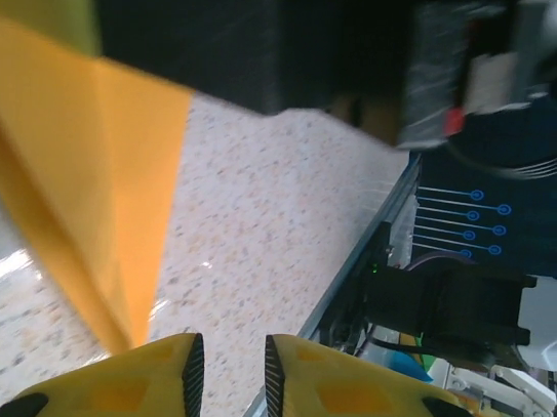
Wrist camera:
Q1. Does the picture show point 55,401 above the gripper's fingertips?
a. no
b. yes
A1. a

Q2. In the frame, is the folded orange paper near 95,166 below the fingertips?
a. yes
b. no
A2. b

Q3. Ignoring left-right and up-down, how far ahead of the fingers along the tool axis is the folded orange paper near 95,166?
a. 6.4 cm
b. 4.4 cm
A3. b

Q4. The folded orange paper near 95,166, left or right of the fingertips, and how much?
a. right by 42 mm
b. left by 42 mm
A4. b

